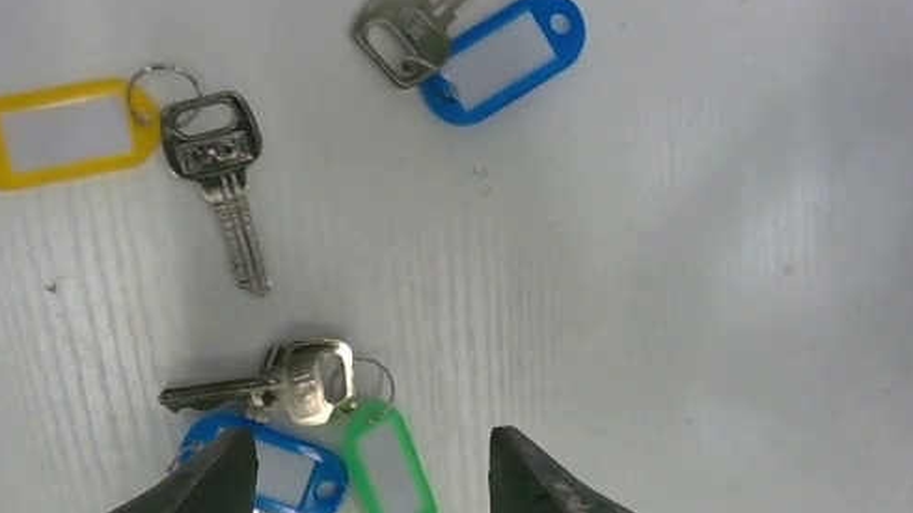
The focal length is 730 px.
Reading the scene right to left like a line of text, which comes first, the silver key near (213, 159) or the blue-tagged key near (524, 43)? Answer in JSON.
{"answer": "the blue-tagged key"}

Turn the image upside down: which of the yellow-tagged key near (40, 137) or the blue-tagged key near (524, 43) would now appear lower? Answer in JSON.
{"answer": "the blue-tagged key"}

